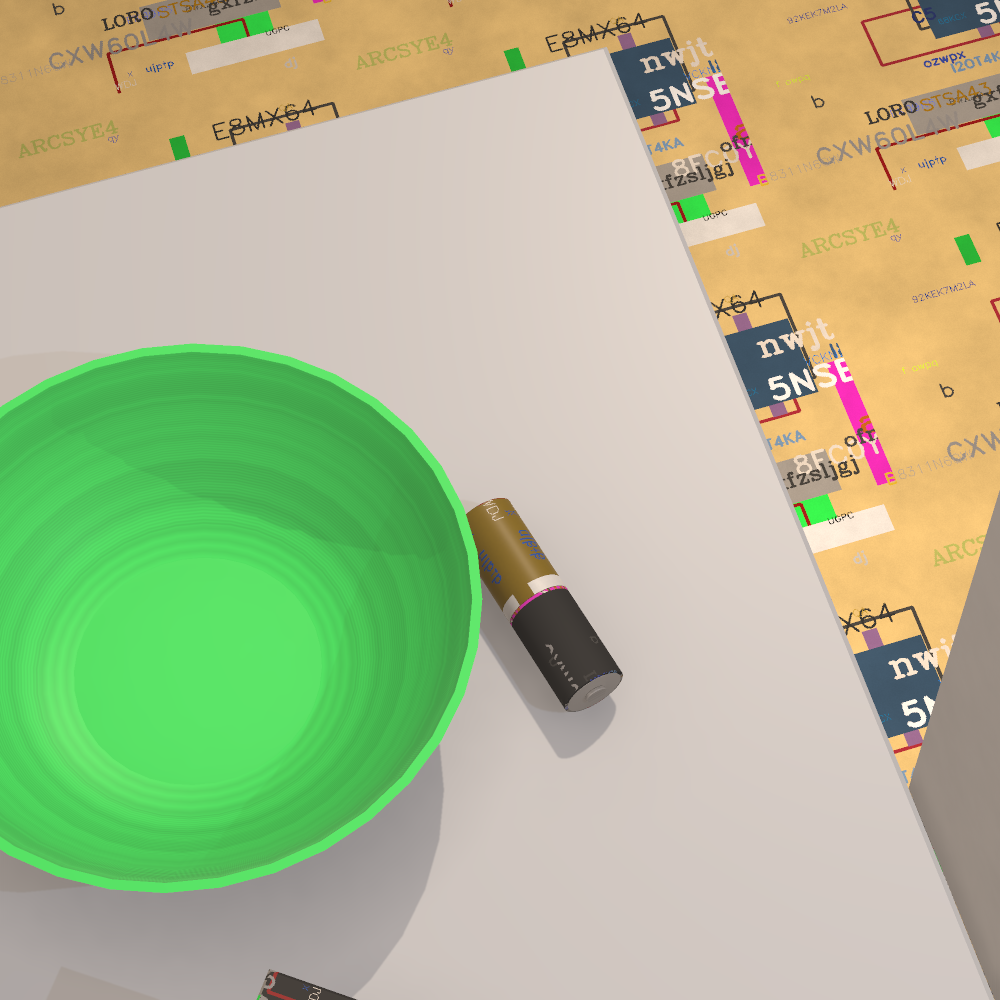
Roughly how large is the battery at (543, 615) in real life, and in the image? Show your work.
Real size ≈ 7.3 cm
Edge pixels: (473, 508), (599, 700)
Apparent size = √((599 − 473)² + (700 − 508)²) = 230 px
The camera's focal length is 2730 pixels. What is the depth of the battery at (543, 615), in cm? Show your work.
Depth = focal length × real size / apparent size = 2730 × 7.3 / 230 = 86.6 cm
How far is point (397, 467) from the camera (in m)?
0.846
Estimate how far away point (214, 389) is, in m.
0.861
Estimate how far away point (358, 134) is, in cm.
95.3
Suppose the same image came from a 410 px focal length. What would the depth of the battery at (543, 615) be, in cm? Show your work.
Depth = focal length × real size / apparent size = 410 × 7.3 / 230 = 13.0 cm
